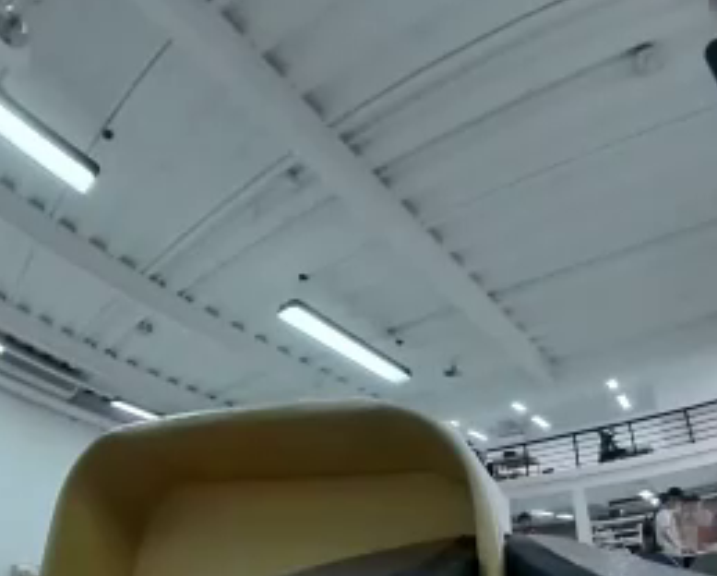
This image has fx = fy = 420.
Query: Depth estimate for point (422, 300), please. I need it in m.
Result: approx. 2.978 metres
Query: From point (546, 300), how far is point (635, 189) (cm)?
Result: approx. 111.5 centimetres
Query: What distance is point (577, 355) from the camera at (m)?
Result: approx. 3.370 metres
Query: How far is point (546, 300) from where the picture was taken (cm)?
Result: approx. 279.9 centimetres
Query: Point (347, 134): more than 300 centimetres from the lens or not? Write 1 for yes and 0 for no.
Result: 0
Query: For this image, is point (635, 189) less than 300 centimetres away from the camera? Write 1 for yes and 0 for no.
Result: 1
